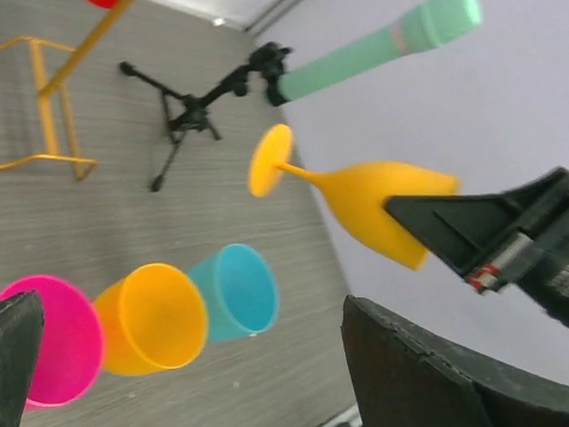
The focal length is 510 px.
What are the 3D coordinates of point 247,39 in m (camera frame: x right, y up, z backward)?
(-0.076, 0.339, -1.023)

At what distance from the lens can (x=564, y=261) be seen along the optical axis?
1.235ft

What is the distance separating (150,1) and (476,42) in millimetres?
516

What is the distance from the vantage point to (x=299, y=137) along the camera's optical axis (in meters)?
1.033

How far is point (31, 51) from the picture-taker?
0.589 metres

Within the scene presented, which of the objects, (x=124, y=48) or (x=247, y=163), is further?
(x=247, y=163)

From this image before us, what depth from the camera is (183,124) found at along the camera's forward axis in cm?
70.1

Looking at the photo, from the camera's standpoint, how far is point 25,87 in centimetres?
56.2

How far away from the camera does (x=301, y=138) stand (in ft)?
3.391

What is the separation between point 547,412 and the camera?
68 millimetres

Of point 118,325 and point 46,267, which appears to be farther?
point 46,267

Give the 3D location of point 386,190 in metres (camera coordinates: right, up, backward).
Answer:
(0.081, 0.018, -0.441)

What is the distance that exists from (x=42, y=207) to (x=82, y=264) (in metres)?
0.075

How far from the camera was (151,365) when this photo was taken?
0.360 m

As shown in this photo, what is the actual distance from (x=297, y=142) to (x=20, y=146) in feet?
1.972

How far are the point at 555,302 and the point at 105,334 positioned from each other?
32.0cm

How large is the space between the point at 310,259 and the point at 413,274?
7.00 inches

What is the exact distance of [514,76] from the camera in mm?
831

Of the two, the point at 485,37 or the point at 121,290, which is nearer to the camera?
the point at 121,290

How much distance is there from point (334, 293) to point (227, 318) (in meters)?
0.487

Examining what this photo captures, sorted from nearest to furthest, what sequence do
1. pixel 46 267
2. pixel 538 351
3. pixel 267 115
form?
pixel 46 267
pixel 538 351
pixel 267 115

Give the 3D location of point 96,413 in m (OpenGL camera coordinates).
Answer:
(-0.186, -0.198, -0.477)

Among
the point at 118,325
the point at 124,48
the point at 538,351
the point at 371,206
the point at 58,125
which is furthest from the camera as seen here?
the point at 538,351
